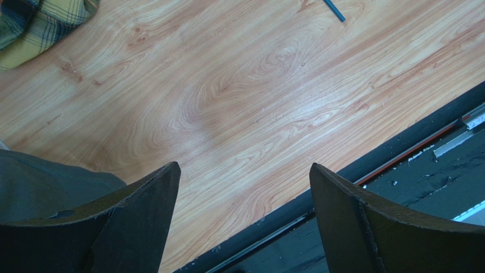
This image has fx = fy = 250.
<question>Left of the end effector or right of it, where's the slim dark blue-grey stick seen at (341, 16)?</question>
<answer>right</answer>
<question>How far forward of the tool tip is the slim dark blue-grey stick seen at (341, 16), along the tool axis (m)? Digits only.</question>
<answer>0.216</answer>
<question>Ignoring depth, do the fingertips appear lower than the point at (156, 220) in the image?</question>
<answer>no</answer>
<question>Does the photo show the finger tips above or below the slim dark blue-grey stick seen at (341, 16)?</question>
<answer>below</answer>
